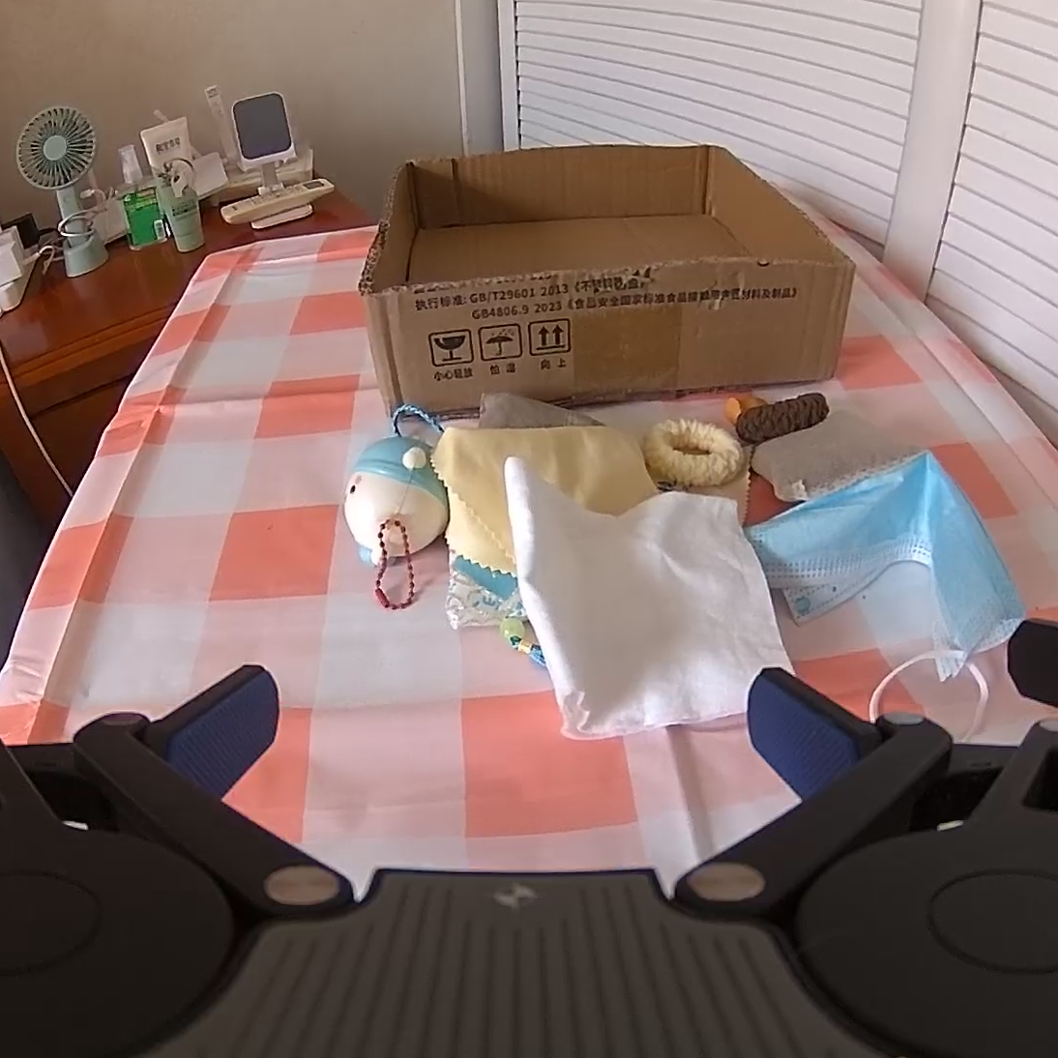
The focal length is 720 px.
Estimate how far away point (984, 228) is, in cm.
43.3
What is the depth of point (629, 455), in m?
0.316
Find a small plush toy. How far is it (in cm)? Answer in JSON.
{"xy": [396, 496], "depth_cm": 28.4}
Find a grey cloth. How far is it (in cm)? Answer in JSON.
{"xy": [814, 461], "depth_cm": 28.3}
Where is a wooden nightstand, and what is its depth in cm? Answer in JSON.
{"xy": [78, 339], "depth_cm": 60.4}
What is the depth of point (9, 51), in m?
0.643
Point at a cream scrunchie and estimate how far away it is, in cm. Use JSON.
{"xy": [686, 453], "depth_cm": 34.9}
